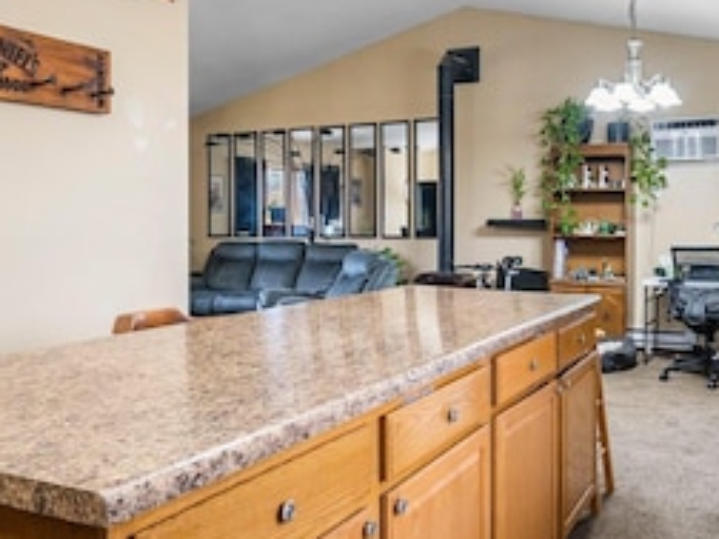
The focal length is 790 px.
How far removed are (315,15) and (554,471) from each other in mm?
5160

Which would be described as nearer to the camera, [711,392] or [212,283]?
[711,392]

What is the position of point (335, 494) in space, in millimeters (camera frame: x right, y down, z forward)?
(-33, 363, 1307)

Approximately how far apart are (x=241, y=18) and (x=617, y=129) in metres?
3.30

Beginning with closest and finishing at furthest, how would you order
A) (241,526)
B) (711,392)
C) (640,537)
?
(241,526), (640,537), (711,392)

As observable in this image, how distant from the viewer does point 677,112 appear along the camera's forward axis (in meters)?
6.36

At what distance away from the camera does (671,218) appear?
6443mm

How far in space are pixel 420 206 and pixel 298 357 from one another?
6.09m

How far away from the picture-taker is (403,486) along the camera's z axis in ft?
4.98

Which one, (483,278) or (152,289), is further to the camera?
(483,278)

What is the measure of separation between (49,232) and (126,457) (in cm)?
275

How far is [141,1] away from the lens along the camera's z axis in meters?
3.84

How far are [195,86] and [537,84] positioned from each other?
11.0 ft

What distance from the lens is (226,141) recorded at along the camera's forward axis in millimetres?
8735

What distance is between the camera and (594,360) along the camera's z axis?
289cm

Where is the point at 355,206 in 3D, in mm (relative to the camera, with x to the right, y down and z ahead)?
(-12, -657, 8084)

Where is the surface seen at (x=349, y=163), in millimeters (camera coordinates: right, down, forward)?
(-71, -1094, 8051)

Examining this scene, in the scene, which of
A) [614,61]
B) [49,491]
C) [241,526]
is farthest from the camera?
[614,61]

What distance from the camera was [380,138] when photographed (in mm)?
7860

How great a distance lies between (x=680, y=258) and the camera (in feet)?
20.4

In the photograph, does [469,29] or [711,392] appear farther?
[469,29]

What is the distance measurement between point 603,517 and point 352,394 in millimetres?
2134

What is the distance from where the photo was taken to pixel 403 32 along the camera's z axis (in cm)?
764
